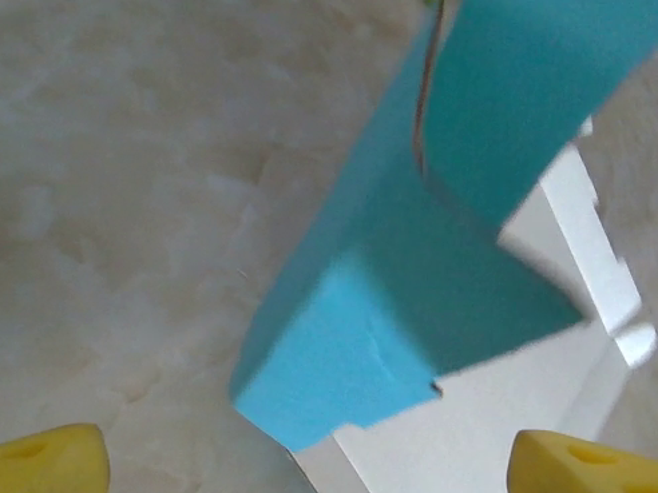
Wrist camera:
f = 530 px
Who's farther from the camera here, pixel [623, 138] or pixel [245, 489]?
pixel [623, 138]

Work out how much farther pixel [104, 131] lies from the camera than pixel [14, 353] does. Measure in centimetres. Round it.
approximately 5cm

Depth comparison between pixel [74, 26] and pixel [265, 442]: which is farther?
pixel [74, 26]

depth from camera for pixel [252, 253]
Measure in centimetres. Round it.
approximately 26cm

